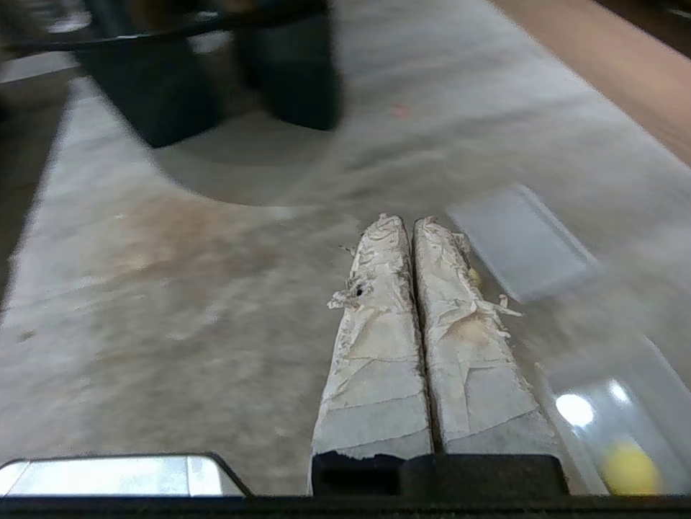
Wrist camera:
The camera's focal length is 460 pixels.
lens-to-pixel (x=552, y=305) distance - 31.7 inches.
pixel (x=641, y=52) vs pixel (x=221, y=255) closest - Pixel (x=221, y=255).
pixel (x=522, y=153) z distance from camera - 42.5 inches.
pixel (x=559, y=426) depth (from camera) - 26.6 inches.
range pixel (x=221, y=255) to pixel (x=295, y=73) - 19.4 inches.
